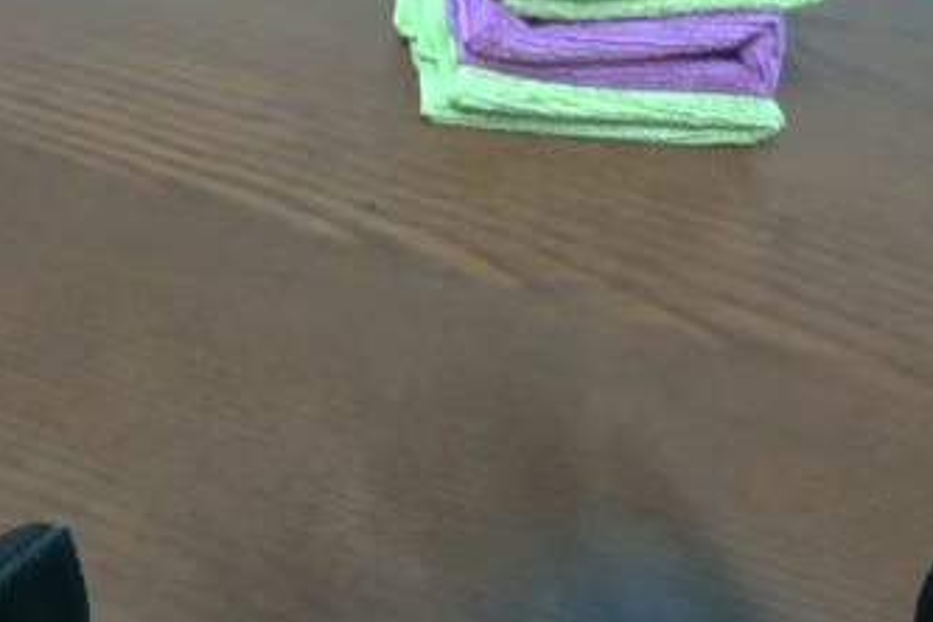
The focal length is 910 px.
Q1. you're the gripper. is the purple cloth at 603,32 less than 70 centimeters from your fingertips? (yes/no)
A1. yes

